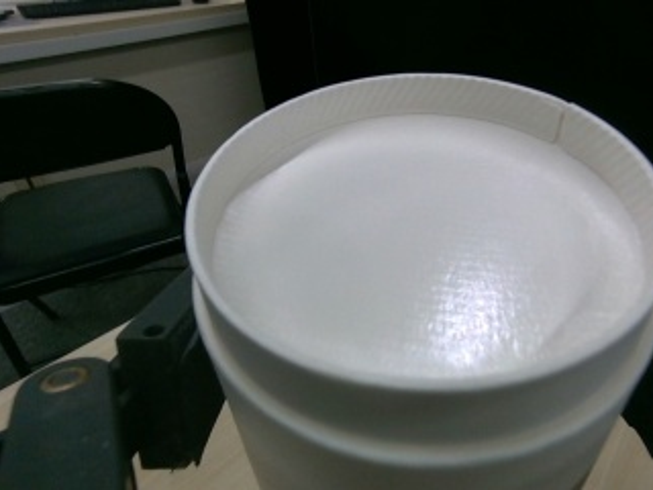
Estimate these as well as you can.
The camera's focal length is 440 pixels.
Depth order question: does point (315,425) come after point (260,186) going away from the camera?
nope
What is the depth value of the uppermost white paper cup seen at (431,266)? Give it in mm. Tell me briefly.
76 mm or so.
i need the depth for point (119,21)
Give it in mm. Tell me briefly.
Maybe 1290 mm.
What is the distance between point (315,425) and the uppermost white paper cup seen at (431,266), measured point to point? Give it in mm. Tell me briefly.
Just about 34 mm.
